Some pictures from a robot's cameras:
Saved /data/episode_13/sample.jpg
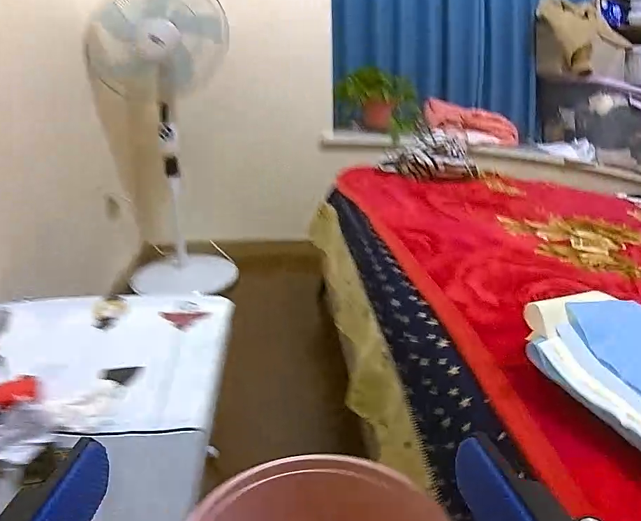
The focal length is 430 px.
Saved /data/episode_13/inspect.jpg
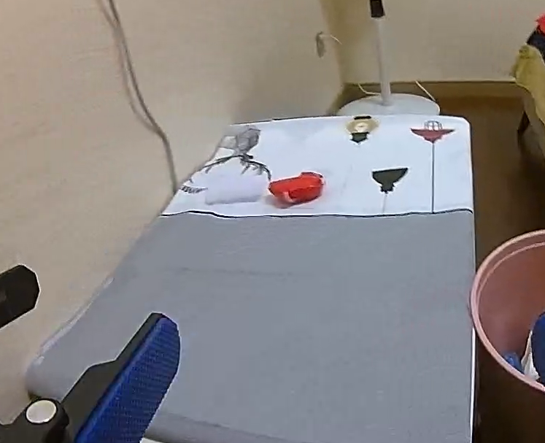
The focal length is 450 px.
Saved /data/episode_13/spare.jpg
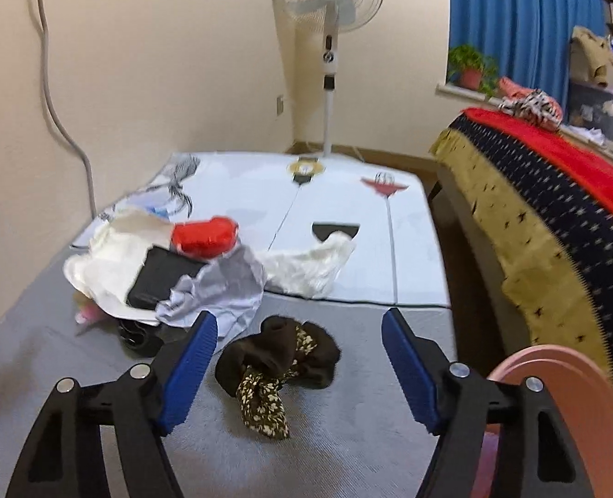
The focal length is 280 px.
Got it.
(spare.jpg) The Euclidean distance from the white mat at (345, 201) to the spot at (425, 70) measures 122.8 cm.
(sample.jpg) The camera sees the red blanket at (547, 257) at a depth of 55.3 cm.
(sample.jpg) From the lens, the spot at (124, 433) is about 40.0 cm away.
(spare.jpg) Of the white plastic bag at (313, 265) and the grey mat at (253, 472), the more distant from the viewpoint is the white plastic bag.
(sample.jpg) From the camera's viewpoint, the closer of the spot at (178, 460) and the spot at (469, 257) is the spot at (178, 460).
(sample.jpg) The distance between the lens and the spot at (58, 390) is 45.8 cm.
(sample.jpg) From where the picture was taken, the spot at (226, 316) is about 63.4 cm away.
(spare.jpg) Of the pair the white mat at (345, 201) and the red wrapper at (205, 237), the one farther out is the white mat.
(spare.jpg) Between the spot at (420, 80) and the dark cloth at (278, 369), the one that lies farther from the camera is the spot at (420, 80).
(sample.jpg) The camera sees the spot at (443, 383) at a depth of 37.4 cm.
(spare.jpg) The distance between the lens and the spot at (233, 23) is 59.6 cm.
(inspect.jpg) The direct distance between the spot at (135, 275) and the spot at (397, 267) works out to 34.5 cm.
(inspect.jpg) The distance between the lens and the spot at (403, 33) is 163.0 cm.
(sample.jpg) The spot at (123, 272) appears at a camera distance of 144.3 cm.
